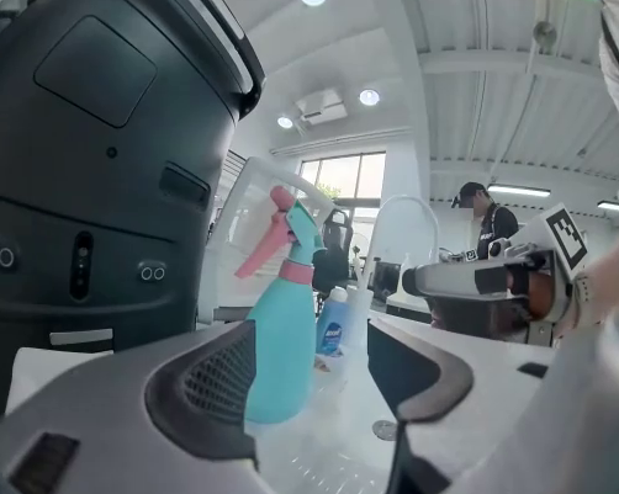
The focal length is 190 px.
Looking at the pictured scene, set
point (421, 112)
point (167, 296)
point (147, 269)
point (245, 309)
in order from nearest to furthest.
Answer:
point (147, 269) → point (167, 296) → point (245, 309) → point (421, 112)

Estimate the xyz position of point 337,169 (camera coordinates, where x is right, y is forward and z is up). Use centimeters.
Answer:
(91.5, 576.4, 255.3)

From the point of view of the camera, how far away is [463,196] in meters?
1.05

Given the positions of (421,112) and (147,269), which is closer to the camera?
(147,269)

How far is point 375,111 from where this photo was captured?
173.45 inches

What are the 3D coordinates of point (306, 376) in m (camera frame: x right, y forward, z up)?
(-0.003, 0.152, -0.118)

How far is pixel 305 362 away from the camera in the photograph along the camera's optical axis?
15.2 cm

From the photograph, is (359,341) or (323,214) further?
(323,214)

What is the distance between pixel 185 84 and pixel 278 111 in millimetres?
6516

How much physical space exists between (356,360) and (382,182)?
205.66 inches

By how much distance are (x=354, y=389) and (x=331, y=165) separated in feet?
21.11

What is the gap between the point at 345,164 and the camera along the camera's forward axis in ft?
18.38

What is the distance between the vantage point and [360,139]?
4.82m

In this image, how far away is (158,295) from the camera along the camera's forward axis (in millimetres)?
275

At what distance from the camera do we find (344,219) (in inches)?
74.07

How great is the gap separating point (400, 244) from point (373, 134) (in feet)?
10.21

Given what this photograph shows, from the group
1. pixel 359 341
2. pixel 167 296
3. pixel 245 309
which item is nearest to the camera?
pixel 167 296

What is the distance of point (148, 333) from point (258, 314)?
0.28 metres

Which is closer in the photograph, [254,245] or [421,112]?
[254,245]

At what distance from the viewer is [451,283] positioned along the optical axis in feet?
0.38

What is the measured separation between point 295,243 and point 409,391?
12.8 cm

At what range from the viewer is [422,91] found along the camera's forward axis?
1263 millimetres

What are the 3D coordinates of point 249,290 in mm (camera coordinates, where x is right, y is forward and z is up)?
(-204, 618, -149)
